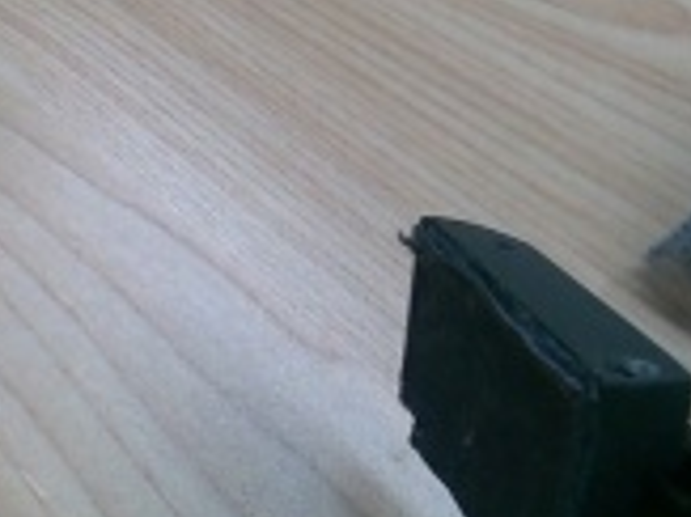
<question>What is the Euclidean distance between the surface at 426,451 and the surface at 307,464?
1. 1.6 inches
2. 0.9 inches</question>
<answer>1.</answer>
<question>i need the depth for the surface at 426,281
1. 13.6 inches
2. 9.1 inches
3. 6.1 inches
4. 4.0 inches</question>
<answer>4.</answer>
<question>Compute the depth of the surface at 52,345 in camera coordinates.
1. 2.9 inches
2. 5.8 inches</question>
<answer>2.</answer>
<question>What's the distance to the surface at 307,464 from the camera position?
1. 10.7 inches
2. 5.6 inches
3. 2.9 inches
4. 20.3 inches</question>
<answer>2.</answer>
<question>The surface at 481,430 — depth?
1. 1.1 inches
2. 3.6 inches
3. 2.0 inches
4. 0.6 inches</question>
<answer>2.</answer>
